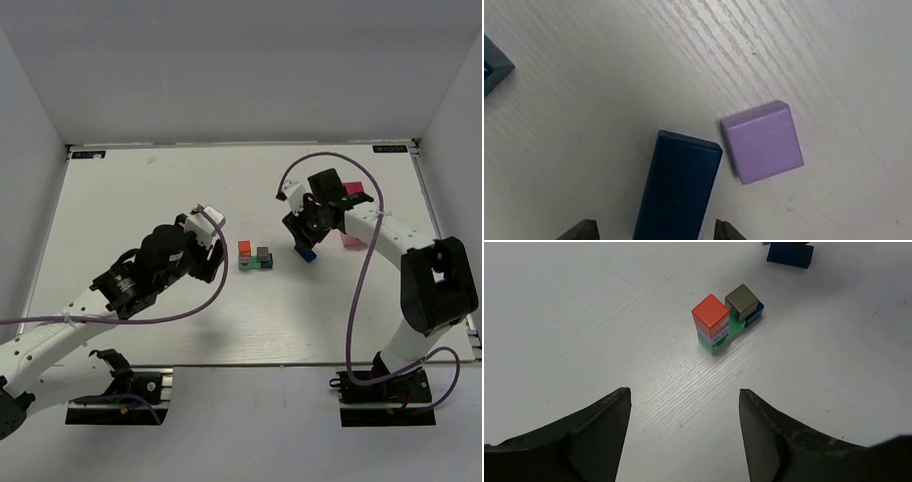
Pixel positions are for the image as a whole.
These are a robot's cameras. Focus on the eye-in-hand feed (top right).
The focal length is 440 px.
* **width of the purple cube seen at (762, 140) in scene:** 1.2 inches
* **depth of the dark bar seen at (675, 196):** 8.0 inches
